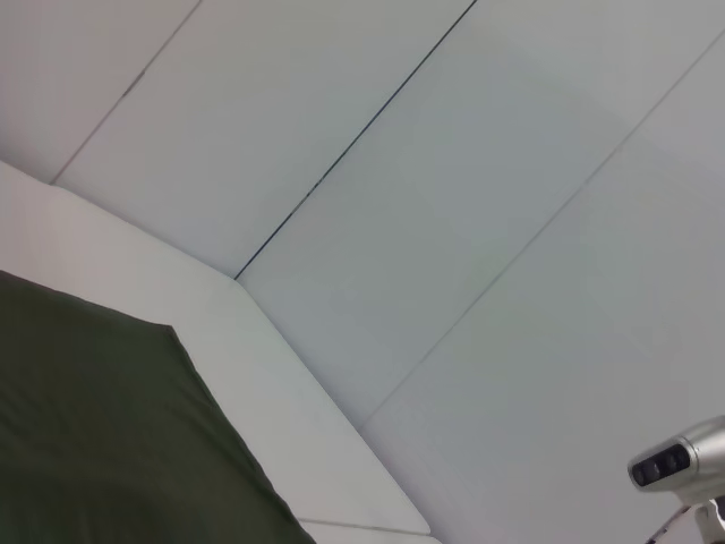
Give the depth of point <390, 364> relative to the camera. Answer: 1.040 m.
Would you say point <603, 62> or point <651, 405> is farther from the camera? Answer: Point <603, 62>.
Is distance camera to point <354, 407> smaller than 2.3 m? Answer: Yes.
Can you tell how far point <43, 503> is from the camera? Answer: 0.422 m.
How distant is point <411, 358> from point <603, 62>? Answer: 0.509 m.
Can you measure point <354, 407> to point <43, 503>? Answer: 0.660 m.
